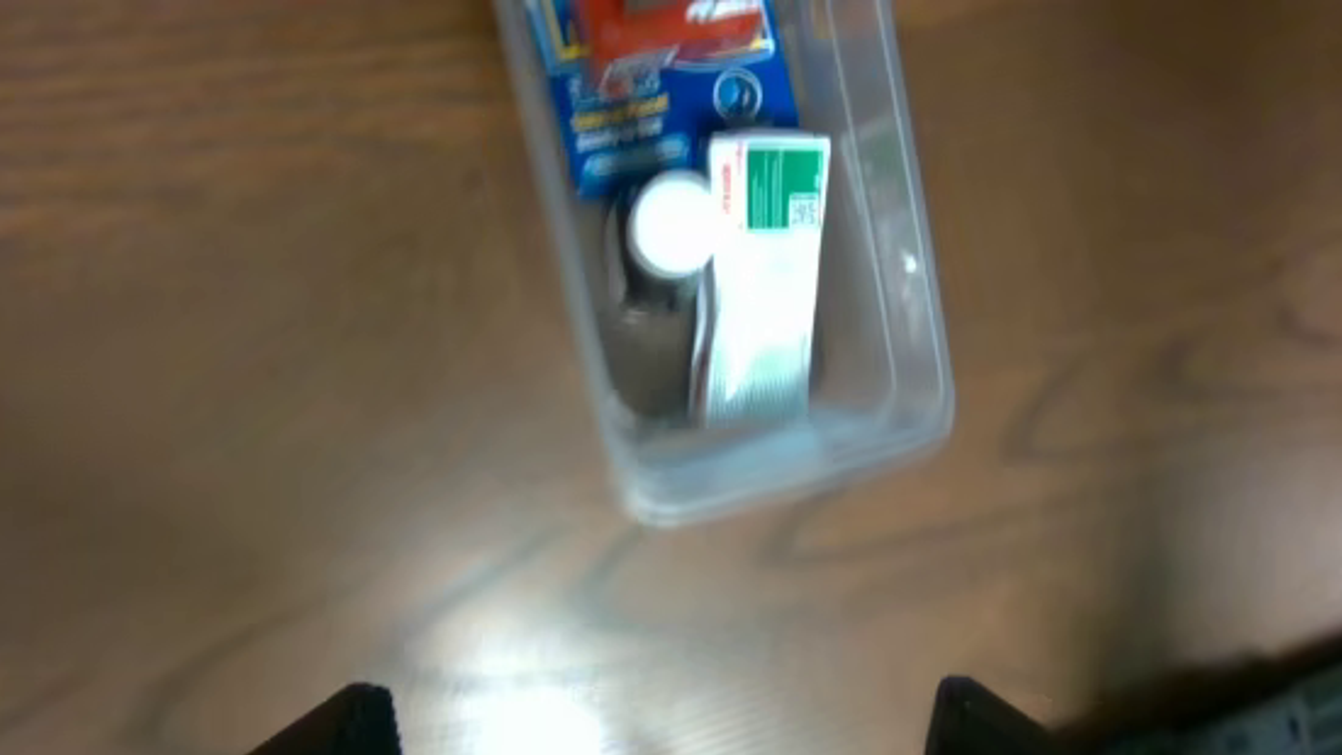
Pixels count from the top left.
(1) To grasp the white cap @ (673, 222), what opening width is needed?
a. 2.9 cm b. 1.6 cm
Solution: a. 2.9 cm
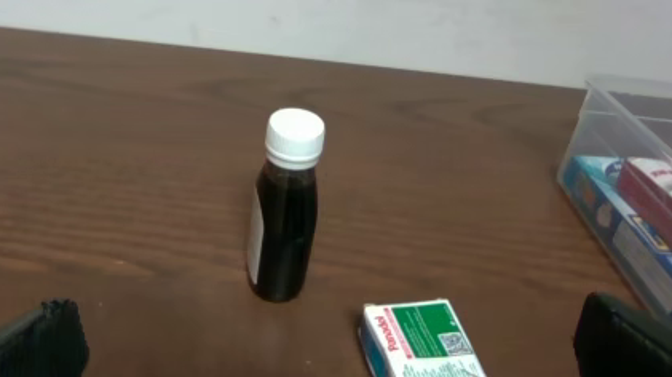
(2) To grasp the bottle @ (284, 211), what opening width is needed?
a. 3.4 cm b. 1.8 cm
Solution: a. 3.4 cm
